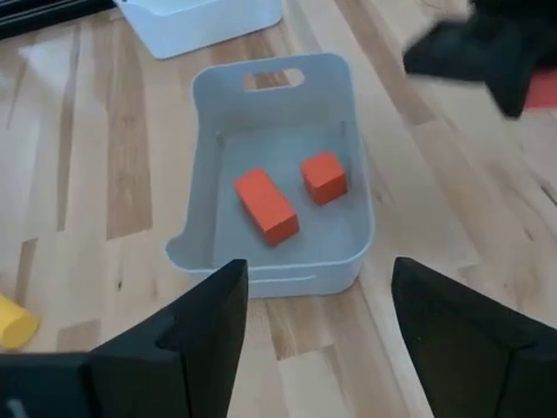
How far forward until the jaws are level with the yellow cylinder (millimetres)?
145 mm.
What's the z-distance of the block seen at column 266, row 203 from the camera (millimetres)?
309 mm.
Does the end effector need a leftward or rightward shift to align with the yellow cylinder?
Left.
Is the block seen at column 266, row 203 leftwards compared to the claw? Answer yes or no.
Yes.
